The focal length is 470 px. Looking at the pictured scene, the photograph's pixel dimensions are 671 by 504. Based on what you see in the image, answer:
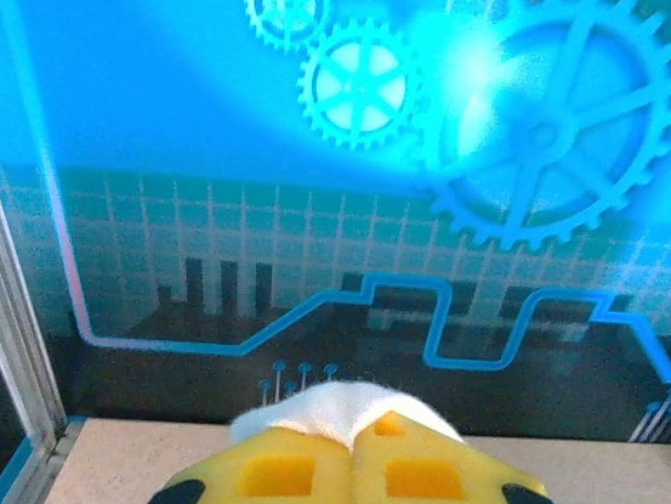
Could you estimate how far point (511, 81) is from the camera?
0.471m

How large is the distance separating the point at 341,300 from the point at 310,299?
4.1 centimetres

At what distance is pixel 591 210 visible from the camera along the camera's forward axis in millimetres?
548

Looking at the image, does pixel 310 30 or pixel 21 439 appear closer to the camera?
pixel 310 30

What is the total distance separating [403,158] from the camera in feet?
1.682

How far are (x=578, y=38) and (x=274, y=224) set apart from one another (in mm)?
366

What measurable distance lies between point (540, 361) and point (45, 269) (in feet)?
2.203

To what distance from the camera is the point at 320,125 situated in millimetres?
493

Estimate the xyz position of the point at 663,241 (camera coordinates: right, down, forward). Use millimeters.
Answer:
(405, -13, 570)

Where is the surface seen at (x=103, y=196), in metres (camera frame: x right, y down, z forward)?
(-0.258, -0.062, 0.530)

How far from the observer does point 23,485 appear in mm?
626

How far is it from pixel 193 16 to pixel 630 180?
0.495 meters

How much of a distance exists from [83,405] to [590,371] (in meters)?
0.757

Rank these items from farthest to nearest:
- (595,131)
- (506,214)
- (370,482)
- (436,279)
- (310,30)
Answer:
(436,279) > (506,214) > (595,131) > (310,30) > (370,482)

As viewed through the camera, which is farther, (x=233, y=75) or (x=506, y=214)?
(x=506, y=214)

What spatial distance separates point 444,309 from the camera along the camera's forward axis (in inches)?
24.49

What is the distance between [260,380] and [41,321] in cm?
30.0

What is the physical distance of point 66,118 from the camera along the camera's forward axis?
484 millimetres

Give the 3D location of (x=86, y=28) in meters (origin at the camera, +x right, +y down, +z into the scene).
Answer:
(-0.230, -0.207, 0.440)

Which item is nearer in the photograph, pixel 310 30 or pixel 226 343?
pixel 310 30

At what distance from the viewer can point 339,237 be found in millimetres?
564

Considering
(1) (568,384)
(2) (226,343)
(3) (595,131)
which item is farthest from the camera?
(1) (568,384)

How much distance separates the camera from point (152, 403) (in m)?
0.706
